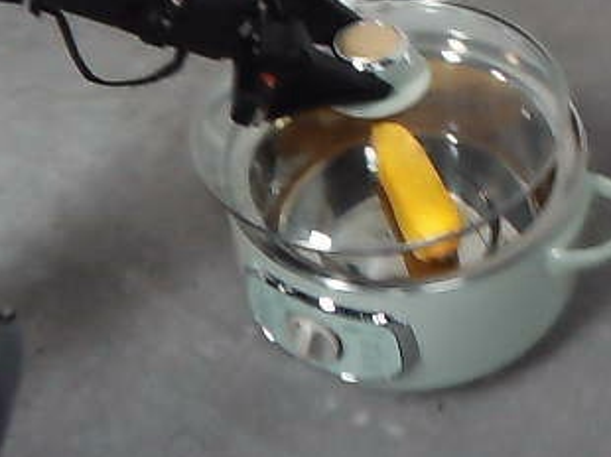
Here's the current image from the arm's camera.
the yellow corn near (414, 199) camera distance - 590 millimetres.
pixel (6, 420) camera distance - 125 millimetres.
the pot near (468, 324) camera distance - 529 millimetres.
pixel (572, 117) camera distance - 569 millimetres.
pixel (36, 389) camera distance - 656 millimetres.
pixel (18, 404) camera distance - 650 millimetres.
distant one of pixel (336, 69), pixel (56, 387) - Pixel (56, 387).
